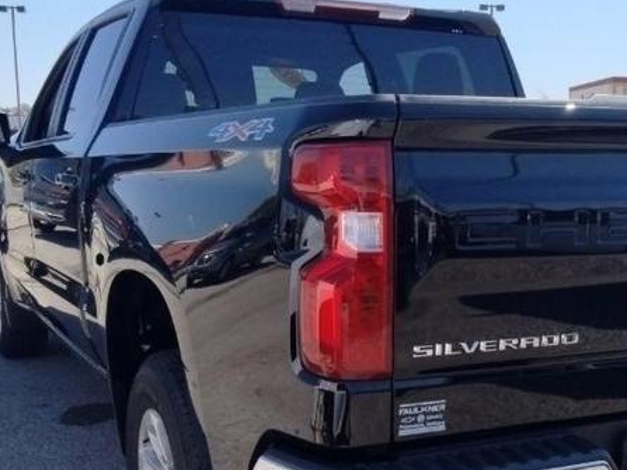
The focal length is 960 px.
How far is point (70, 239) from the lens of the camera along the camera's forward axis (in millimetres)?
4162

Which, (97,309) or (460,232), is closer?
(460,232)

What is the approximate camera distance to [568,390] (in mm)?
2392

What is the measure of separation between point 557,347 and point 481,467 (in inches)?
15.1

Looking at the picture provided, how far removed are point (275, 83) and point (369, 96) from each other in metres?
2.10

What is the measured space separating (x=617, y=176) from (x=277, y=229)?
0.86 meters

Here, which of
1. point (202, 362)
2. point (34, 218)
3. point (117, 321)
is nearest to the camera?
point (202, 362)

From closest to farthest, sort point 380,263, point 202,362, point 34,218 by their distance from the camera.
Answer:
point 380,263
point 202,362
point 34,218

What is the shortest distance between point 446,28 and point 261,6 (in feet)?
3.21

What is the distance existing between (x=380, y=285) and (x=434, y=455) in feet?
1.44

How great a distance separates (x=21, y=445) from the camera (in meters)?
4.99

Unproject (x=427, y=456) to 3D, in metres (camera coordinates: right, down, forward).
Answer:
(0.27, 0.52, 2.23)

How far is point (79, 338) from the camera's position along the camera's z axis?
443 cm

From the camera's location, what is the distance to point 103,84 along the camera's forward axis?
431 centimetres

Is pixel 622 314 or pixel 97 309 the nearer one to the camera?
pixel 622 314

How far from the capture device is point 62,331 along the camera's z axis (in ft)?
16.0

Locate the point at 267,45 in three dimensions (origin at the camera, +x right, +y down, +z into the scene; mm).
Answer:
(-191, -807, 4256)

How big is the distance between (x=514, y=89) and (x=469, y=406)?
9.22 feet

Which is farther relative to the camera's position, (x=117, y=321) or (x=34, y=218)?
(x=34, y=218)

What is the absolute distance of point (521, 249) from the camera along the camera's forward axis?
2.26 metres

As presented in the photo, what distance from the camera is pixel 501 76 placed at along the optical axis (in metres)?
4.82

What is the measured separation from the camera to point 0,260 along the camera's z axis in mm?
6516

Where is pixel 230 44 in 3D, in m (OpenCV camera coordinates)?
(-0.34, -0.80, 4.19)
